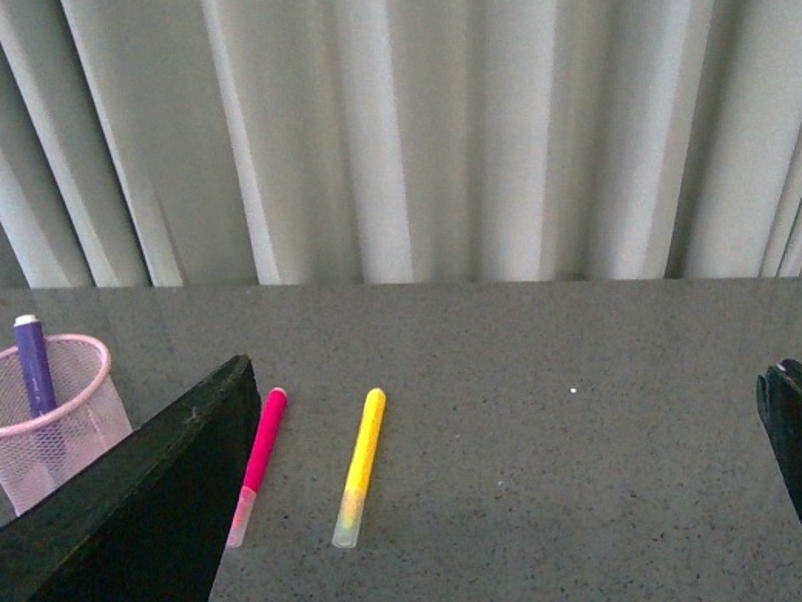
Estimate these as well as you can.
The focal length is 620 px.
What would it take, sideways and vertically, for the arm to point at the cup at (37, 431)?
A. right 9.7 inches and down 8.0 inches
B. left 9.7 inches and up 8.0 inches
C. left 9.7 inches and down 8.0 inches
D. right 9.7 inches and up 8.0 inches
C
Quick one: depth of the purple pen at (31, 365)?
A. 15.1 inches
B. 7.1 inches
A
side-to-side offset of the purple pen at (31, 365) from fingertips
A. right 10.7 inches
B. left 10.7 inches
B
Robot self-check: advance 10 inches in gripper direction; still short of the cup at (37, 431)?
A. No
B. Yes
A
